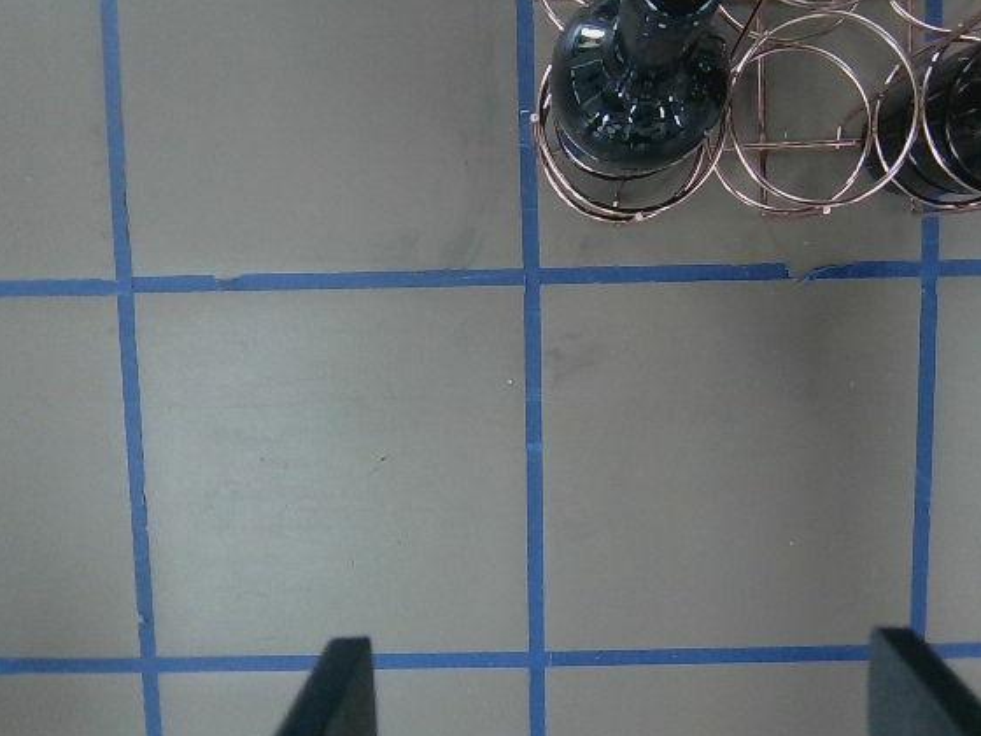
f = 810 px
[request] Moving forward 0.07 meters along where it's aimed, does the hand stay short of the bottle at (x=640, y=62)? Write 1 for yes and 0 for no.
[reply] 1
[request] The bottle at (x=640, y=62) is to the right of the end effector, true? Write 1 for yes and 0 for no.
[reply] 1
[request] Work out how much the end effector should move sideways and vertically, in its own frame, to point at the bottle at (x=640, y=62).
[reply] right by 0.016 meters; up by 0.145 meters
